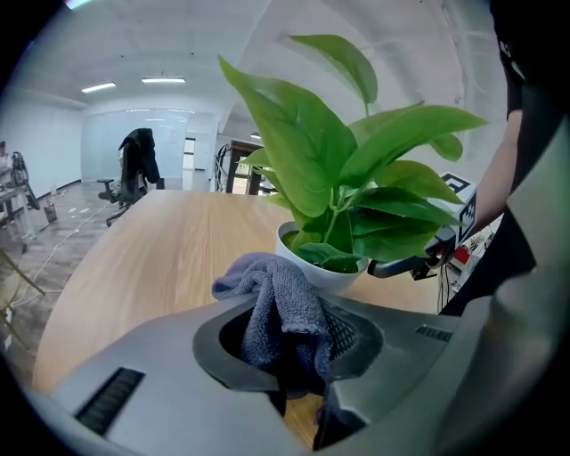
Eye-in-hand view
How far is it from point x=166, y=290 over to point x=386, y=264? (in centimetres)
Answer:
26.6
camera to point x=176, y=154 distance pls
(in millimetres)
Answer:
3150
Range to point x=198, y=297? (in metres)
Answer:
0.140
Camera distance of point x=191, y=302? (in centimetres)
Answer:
13.2
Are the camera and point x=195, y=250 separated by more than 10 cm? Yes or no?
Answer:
yes
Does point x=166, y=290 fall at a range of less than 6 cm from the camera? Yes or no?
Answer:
no
